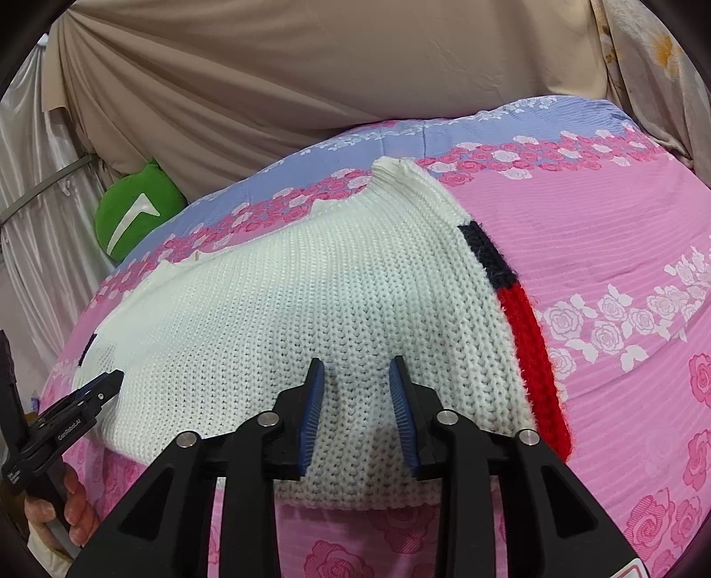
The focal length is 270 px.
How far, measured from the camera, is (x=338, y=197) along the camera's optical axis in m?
0.303

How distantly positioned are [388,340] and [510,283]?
5.7cm

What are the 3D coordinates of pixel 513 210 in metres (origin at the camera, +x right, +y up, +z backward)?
(0.123, 0.069, -0.181)

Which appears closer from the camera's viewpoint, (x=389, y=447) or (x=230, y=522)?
(x=230, y=522)

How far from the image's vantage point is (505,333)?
0.093m

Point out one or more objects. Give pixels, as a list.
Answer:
- pink rose-print bed (599, 248)

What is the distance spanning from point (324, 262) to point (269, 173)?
36.0 cm

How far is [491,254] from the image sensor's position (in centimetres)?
11.1

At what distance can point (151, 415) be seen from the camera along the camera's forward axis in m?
0.128

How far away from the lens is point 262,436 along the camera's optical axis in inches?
2.63

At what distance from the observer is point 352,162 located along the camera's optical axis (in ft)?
1.194

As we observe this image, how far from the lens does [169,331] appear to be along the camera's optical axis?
0.177 metres

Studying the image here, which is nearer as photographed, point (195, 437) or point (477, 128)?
point (195, 437)

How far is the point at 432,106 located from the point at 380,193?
1.166 ft

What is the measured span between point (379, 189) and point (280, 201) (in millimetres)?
201

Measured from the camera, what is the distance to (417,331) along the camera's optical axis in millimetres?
112

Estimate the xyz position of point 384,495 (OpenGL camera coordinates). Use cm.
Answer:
(1.1, -7.2, -8.3)

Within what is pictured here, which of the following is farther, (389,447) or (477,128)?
(477,128)
